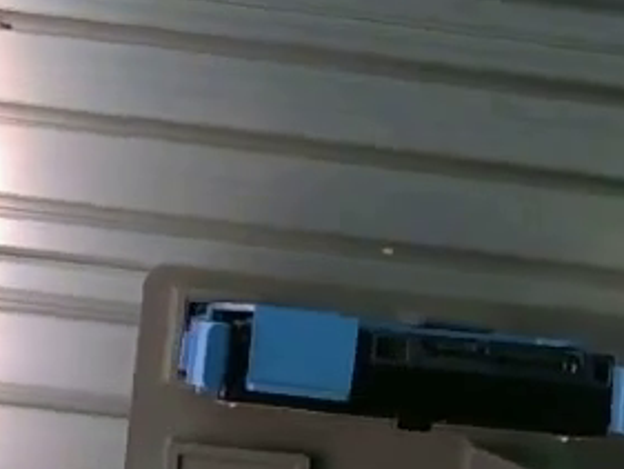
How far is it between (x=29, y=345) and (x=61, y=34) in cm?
13.4

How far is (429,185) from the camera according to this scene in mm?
391

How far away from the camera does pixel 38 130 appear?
36.6 cm

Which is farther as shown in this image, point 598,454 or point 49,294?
point 598,454

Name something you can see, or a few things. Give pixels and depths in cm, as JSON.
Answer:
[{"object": "disk", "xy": [409, 367], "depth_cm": 22.6}]

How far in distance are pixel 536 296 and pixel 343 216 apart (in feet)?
0.297

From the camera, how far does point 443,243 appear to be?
390 mm

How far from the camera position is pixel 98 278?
365mm

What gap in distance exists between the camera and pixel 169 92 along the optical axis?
1.236 feet

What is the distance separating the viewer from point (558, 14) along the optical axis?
40.6cm

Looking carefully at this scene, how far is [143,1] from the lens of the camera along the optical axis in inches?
14.89

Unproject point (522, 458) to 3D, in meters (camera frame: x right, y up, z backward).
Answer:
(0.088, -0.095, -0.382)

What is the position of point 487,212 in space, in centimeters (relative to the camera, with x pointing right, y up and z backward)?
(7.4, 0.9, -39.4)

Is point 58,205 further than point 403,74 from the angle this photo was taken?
No

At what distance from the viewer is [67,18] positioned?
0.375 meters

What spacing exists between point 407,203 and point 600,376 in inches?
6.54

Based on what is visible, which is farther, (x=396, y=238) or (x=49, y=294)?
(x=396, y=238)

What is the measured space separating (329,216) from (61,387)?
135 mm
